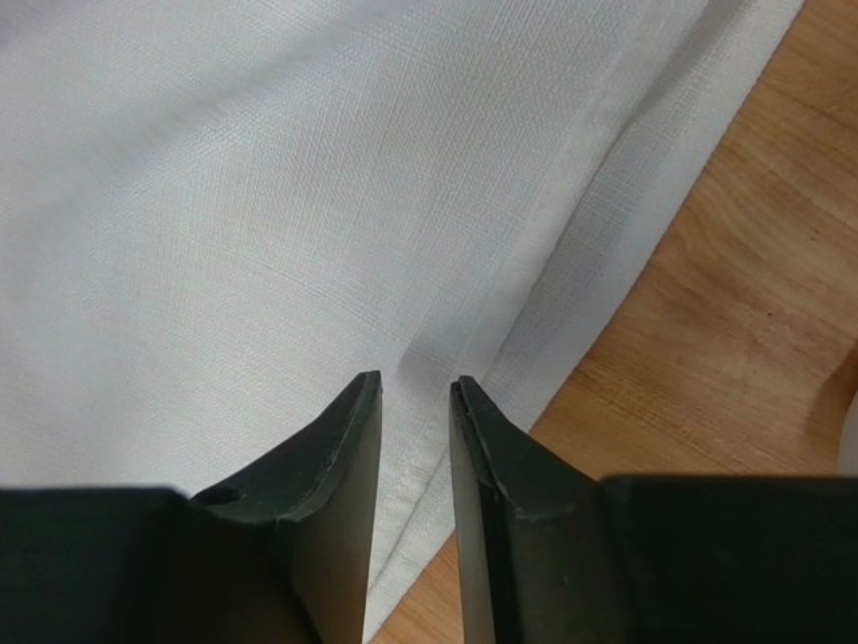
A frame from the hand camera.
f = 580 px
Depth-wise, along the approach, the cloth located at (237, 200) lies in front of the fingers by 2 in.
With respect to the fingers, the cloth located at (237, 200) is located on the left.
